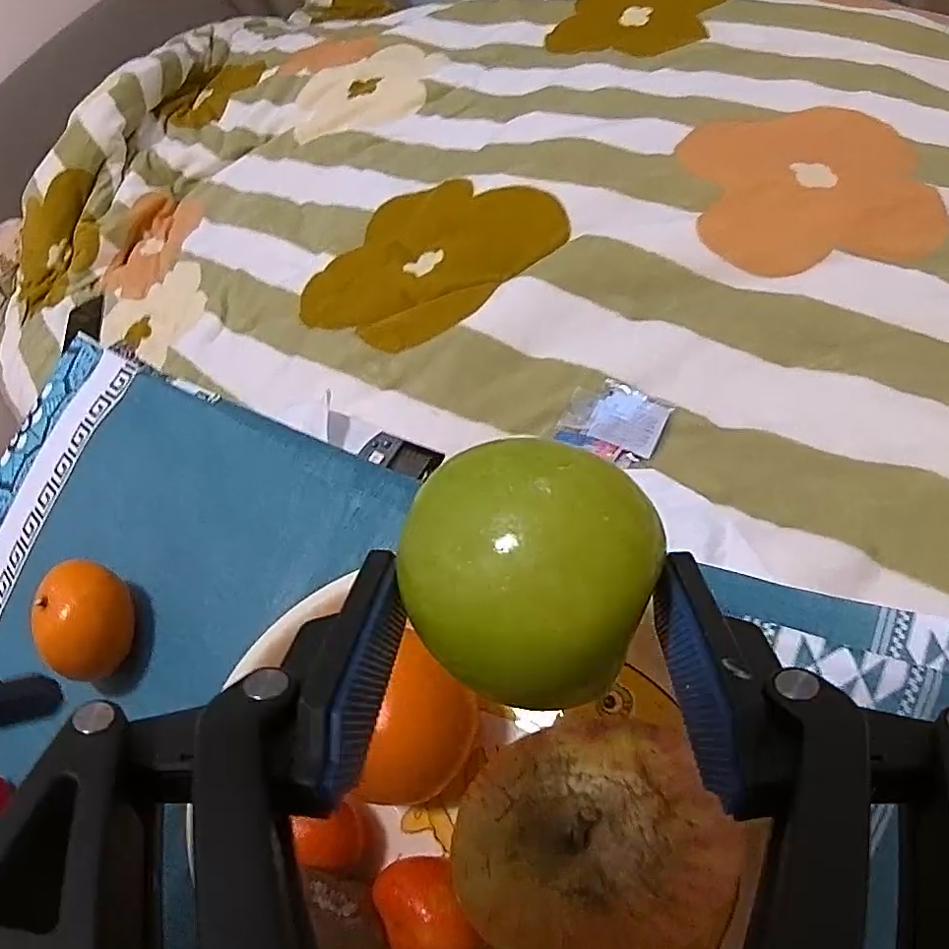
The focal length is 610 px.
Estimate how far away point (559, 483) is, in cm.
9.8
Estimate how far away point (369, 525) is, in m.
0.238
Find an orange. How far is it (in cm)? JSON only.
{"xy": [84, 614], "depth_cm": 20.4}
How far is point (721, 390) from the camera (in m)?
0.447
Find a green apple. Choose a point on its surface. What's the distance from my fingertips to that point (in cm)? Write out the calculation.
Where the fingertips would meet: pixel (531, 581), depth ≈ 12.9 cm
Green apple: pixel (533, 552), depth ≈ 9.2 cm
Forward = object depth − fingertip depth = 9.2 − 12.9 = -3.7 cm
Right of the fingertips ≈ 0.0 cm
Down from the fingertips ≈ -1.5 cm
Straight-line distance = √(forward² + right² + down²) = √((-3.7)² + 0.0² + (-1.5)²) = 4.0 cm
